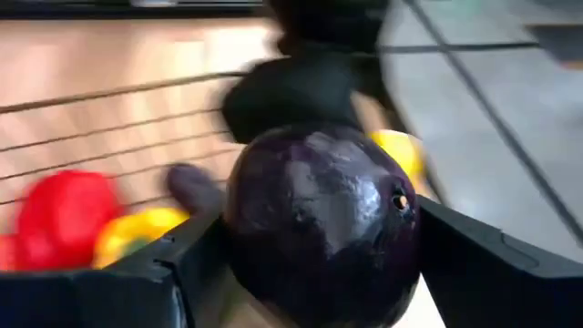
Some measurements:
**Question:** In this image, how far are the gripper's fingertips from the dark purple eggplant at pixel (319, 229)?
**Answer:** Roughly 3.9 cm.

